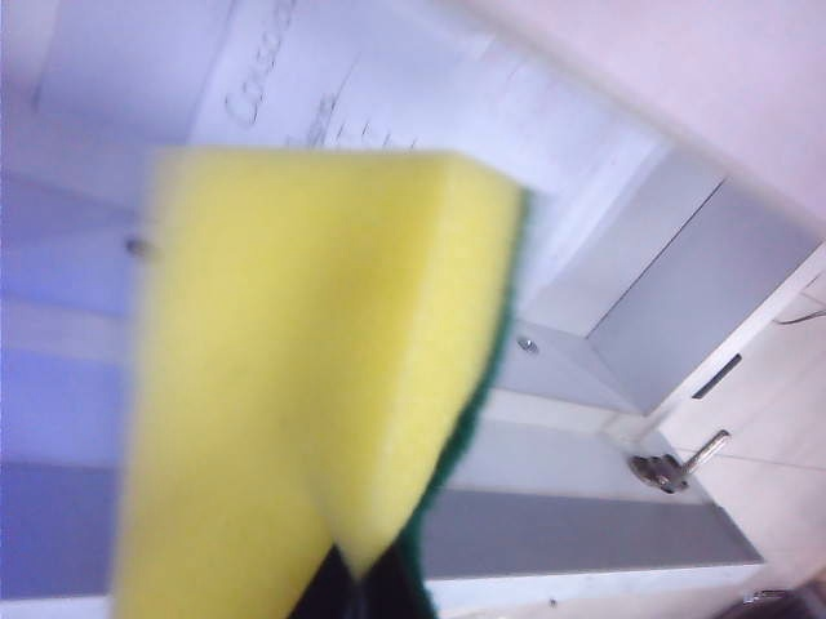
### Please find the distance between the metal handle near column 671, row 466 and the gripper's fingertips. No need to be exact.
0.26 meters

